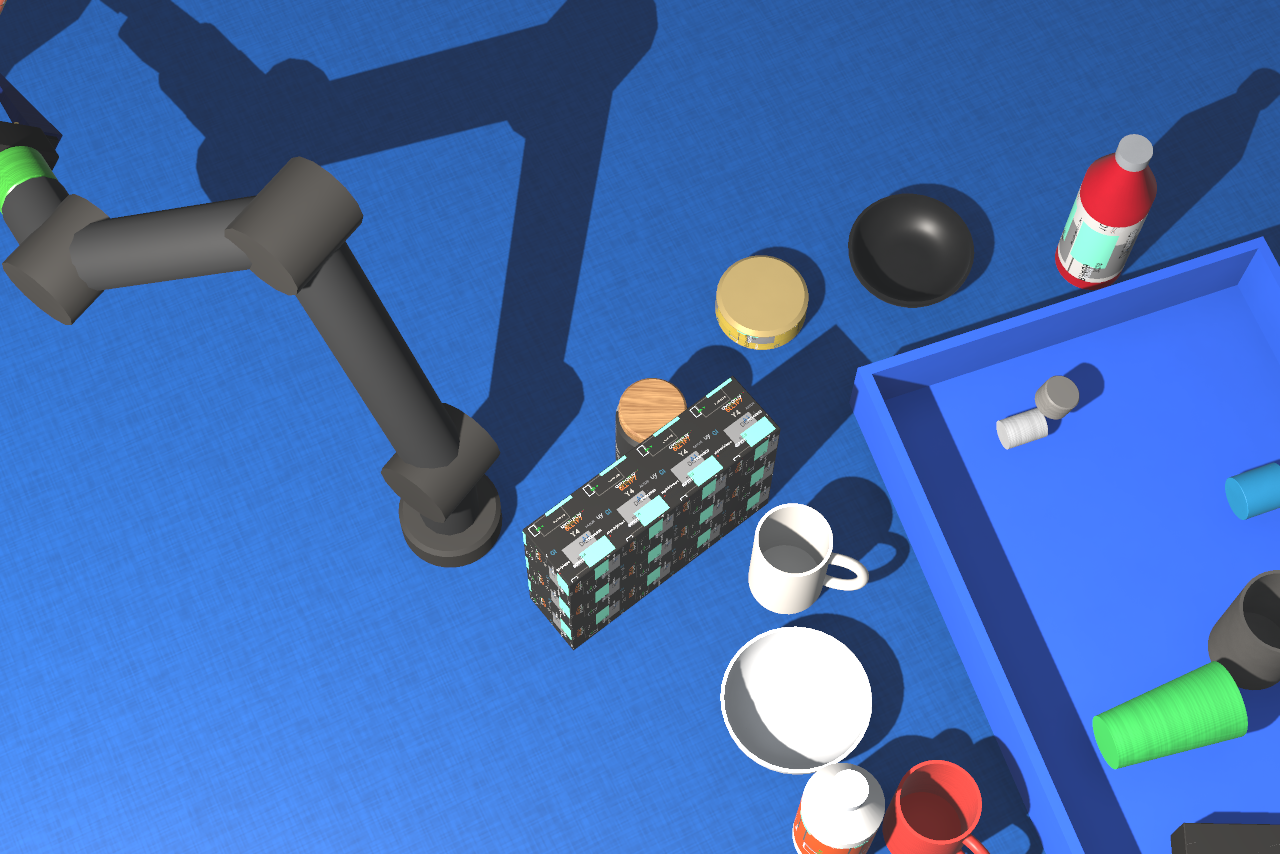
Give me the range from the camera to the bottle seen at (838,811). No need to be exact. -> Looks like 1.7m.
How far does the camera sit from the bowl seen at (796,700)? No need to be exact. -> Looks like 1.9m.
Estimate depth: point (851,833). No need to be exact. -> Around 1.7m.
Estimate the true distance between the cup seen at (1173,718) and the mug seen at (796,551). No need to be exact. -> 0.4m
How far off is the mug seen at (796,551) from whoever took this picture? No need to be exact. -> 1.9m from the camera.
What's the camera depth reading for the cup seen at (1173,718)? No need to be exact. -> Approximately 1.8m.
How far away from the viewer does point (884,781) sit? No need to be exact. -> Around 1.8m.
